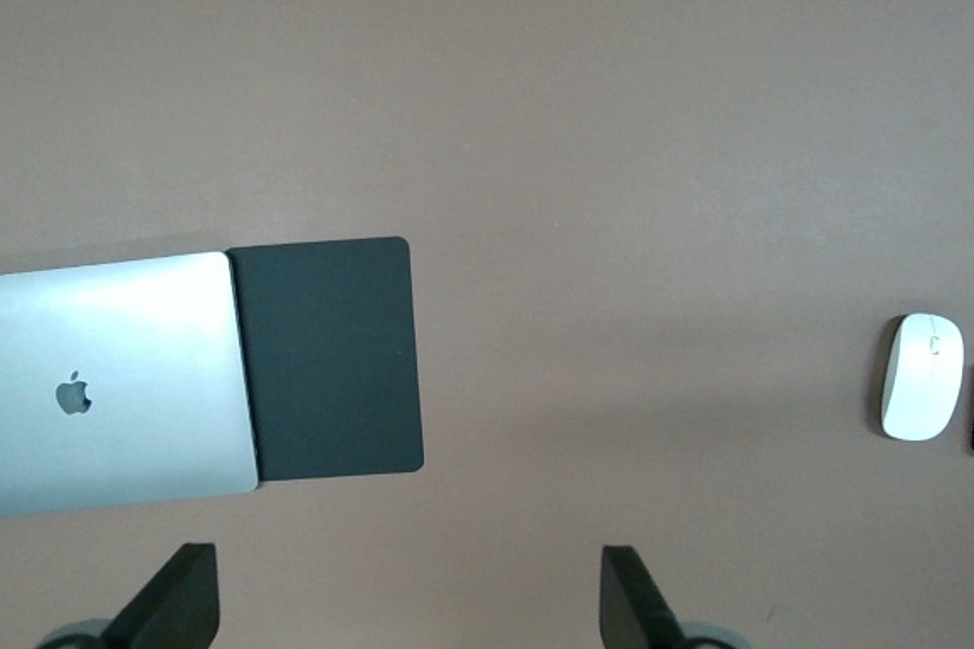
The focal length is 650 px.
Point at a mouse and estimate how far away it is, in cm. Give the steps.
Pixel: (927, 379)
Opposite edges: (913, 440), (934, 314)
Span in pixels = √((934 - 913)² + (440 - 314)²) = 128 px
True span ≈ 11.2 cm
Depth = focal length × true span / span in pixels = 650 × 11.2 / 128 = 56.9 cm
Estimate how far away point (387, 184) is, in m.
0.562
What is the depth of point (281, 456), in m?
0.581
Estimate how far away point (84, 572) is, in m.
0.592
